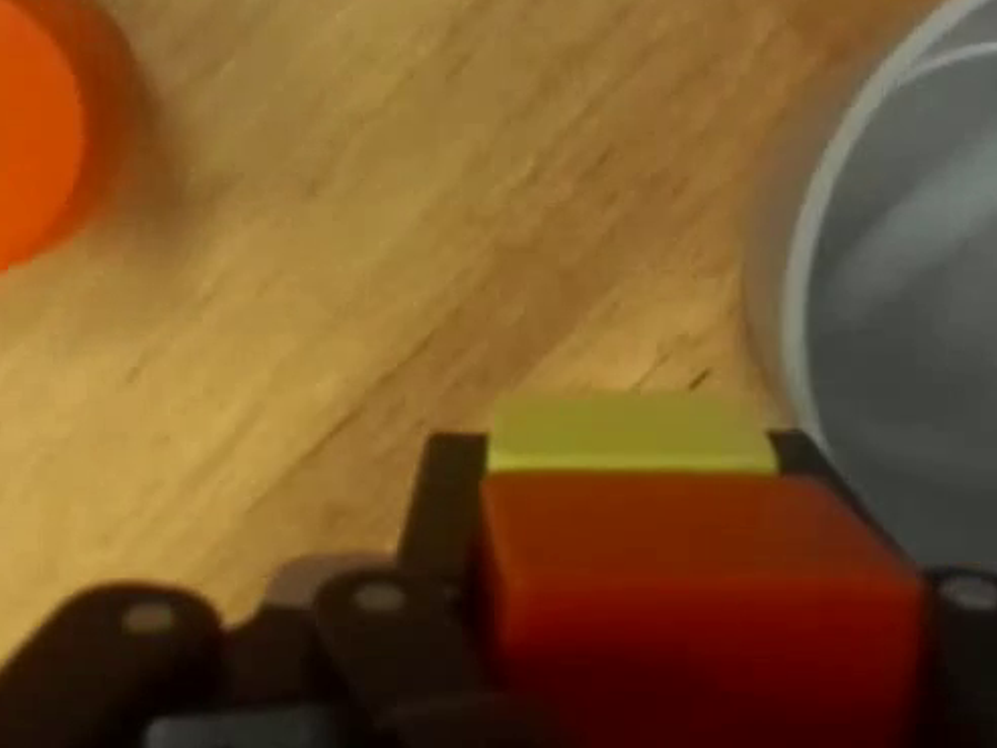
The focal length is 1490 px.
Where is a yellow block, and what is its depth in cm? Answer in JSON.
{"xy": [562, 428], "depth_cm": 15.8}
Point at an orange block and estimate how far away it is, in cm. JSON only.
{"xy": [706, 611], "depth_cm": 12.3}
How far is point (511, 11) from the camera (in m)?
0.22
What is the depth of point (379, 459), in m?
0.23
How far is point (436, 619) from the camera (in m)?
0.12
